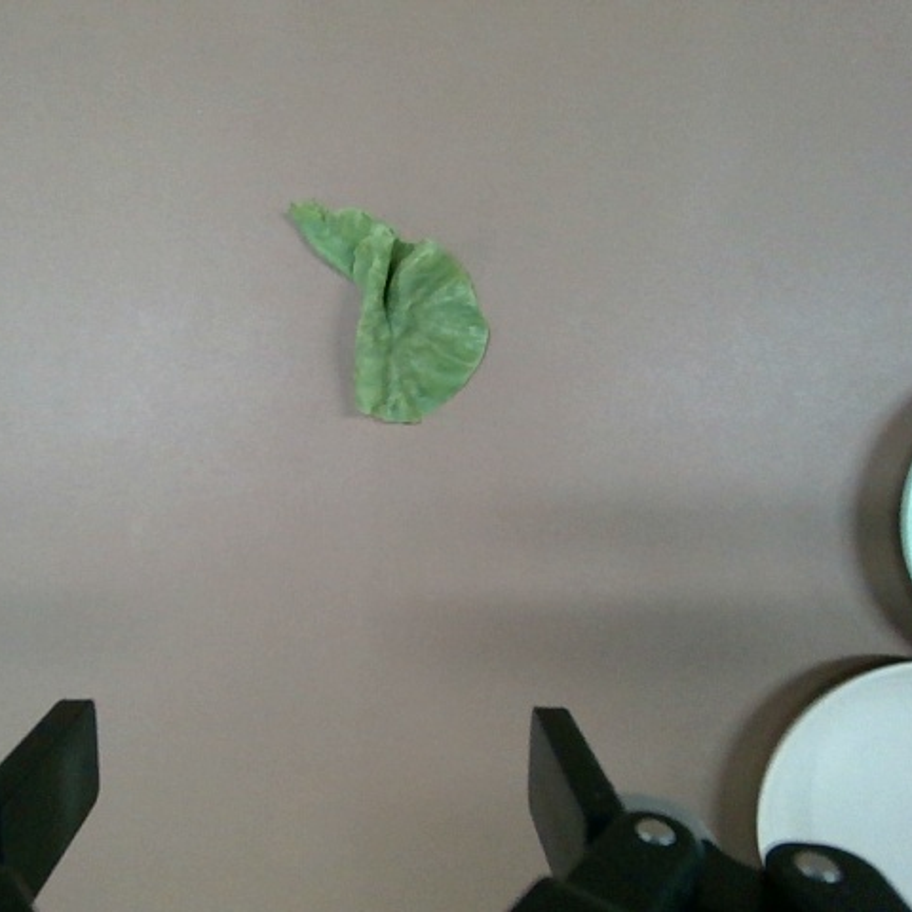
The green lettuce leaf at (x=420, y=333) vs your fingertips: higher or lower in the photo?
higher
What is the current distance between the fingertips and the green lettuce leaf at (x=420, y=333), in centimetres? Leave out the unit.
30.9
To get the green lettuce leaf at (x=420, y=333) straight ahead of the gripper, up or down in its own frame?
up
